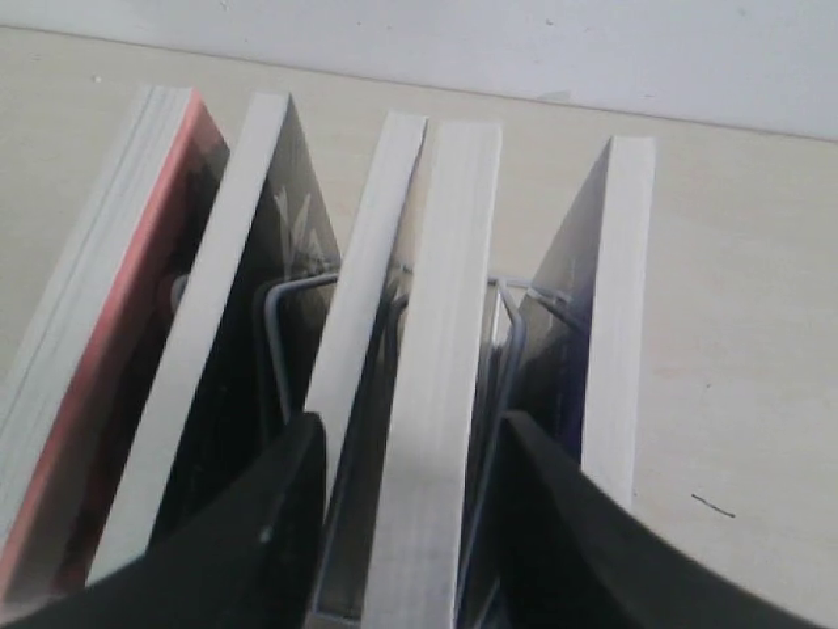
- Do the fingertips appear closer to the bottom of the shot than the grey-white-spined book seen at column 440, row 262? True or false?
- True.
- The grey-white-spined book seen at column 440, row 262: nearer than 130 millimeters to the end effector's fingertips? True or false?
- True.
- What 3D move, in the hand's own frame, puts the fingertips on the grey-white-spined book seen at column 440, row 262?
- 7 millimeters right, 23 millimeters up, 46 millimeters forward.
